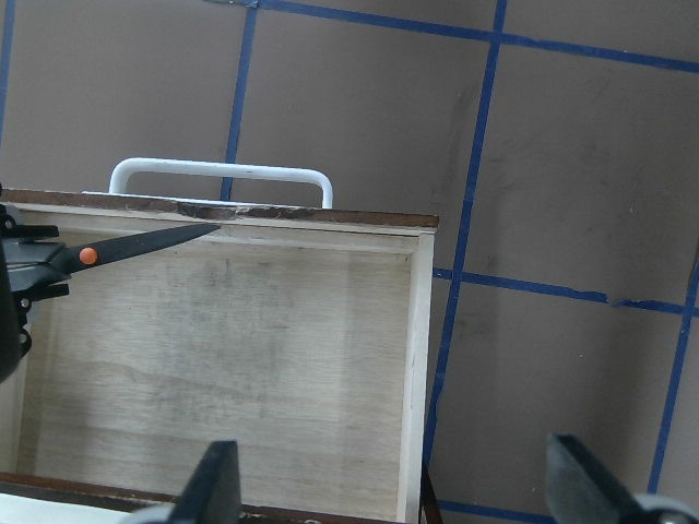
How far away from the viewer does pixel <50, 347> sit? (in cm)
about 40.4 cm
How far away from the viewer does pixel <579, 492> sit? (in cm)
about 12.4 cm
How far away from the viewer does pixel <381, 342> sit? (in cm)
about 40.6 cm
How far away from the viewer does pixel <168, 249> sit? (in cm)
about 41.2 cm
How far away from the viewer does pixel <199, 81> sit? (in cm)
about 50.9 cm
